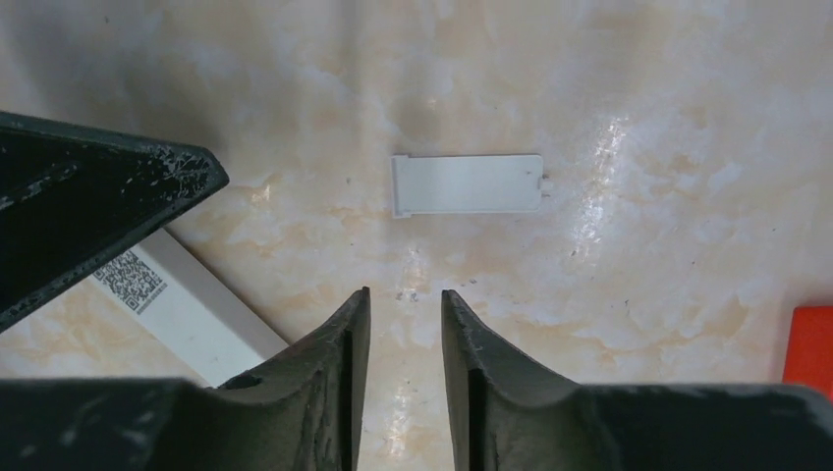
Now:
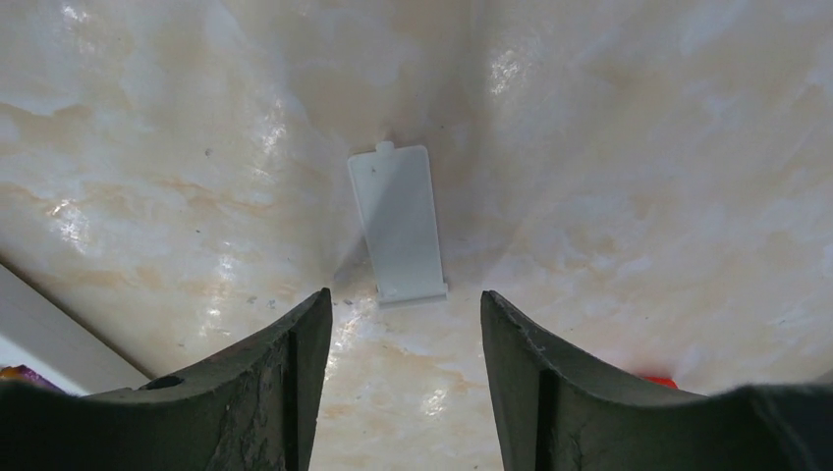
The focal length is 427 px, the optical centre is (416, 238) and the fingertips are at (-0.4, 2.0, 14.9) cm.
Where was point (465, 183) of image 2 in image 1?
[529, 145]
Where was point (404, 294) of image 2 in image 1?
[516, 262]
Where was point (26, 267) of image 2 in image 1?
[256, 303]
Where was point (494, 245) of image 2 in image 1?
[576, 193]
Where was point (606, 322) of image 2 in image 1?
[728, 245]
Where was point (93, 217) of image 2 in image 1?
[288, 251]
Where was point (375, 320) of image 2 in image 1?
[500, 294]
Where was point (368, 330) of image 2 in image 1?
[498, 306]
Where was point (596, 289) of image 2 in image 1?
[697, 211]
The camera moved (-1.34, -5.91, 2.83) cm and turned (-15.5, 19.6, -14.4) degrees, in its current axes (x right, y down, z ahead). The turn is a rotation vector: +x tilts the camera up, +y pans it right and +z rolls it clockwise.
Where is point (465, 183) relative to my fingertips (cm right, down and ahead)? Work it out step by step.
Same point in image 1: (529, 145)
Lens distortion: small
Corrected for the turn = (529, 145) rotated by (15.5, -19.6, 14.4) degrees = (420, 36)
Shift in y = 36 − 183 = -147 px
Pixels from centre = 36 − 238 = -202 px
Depth = (focal length × move down − pixels from centre × move ahead) / shift = (427 × (-5.91) − (-202) × 2.83) / (-147) = (-2523.57 − (-571.66)) / (-147) = -1951.91 / (-147) = 13.3 cm
Right of the camera = (x − centre x) × depth / focal length = (465 − 416) × 13.3 / 427 = 1.5 cm
Down from the camera = (y − centre y) × depth / focal length = (183 − 238) × 13.3 / 427 = -1.7 cm
Offset = (right, down, depth) − fingertips = (1.5, -1.7, 13.3) − (-0.4, 2.0, 14.9) = (1.9, -3.7, -1.6) cm
Between the fingers? no
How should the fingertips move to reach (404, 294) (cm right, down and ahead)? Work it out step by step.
Same point in image 1: (516, 262)
Lens distortion: small
Corrected for the turn = (516, 262) rotated by (15.5, -19.6, 14.4) degrees = (375, 152)
Shift in y = 152 − 294 = -142 px
Pixels from centre = 152 − 238 = -86 px
Depth = (focal length × move down − pixels from centre × move ahead) / shift = (427 × (-5.91) − (-86) × 2.83) / (-142) = (-2523.57 − (-243.38)) / (-142) = -2280.19 / (-142) = 16.1 cm
Right of the camera = (x − centre x) × depth / focal length = (404 − 416) × 16.1 / 427 = -0.5 cm
Down from the camera = (y − centre y) × depth / focal length = (294 − 238) × 16.1 / 427 = 2.1 cm
Offset = (right, down, depth) − fingertips = (-0.5, 2.1, 16.1) − (-0.4, 2.0, 14.9) = (-0.1, 0.1, 1.2) cm
Between the fingers? maybe
